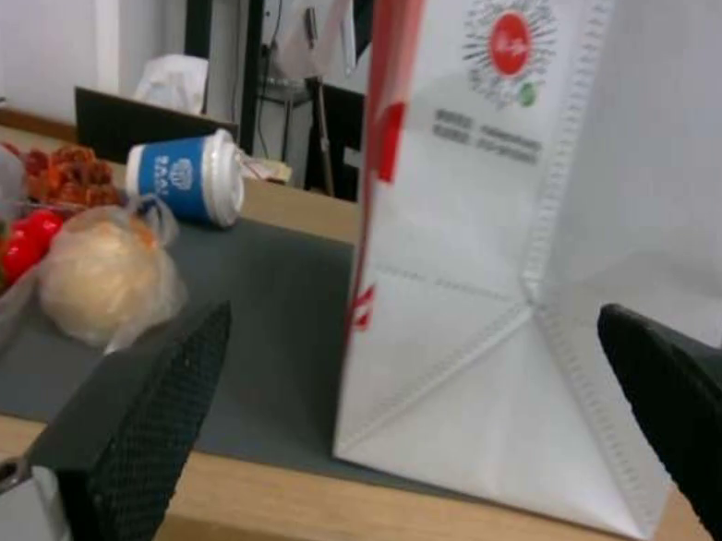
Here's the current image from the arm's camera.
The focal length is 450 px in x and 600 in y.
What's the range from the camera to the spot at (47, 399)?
Around 25.3 cm.
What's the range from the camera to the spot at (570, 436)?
Around 23.7 cm.
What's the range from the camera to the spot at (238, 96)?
Around 136.6 cm.
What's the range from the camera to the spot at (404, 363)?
Around 23.8 cm.
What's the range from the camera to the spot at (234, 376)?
Around 30.4 cm.
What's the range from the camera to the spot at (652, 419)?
Around 9.7 cm.
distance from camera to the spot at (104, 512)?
Close to 6.8 cm.
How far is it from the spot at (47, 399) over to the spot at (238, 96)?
They're about 121.3 cm apart.
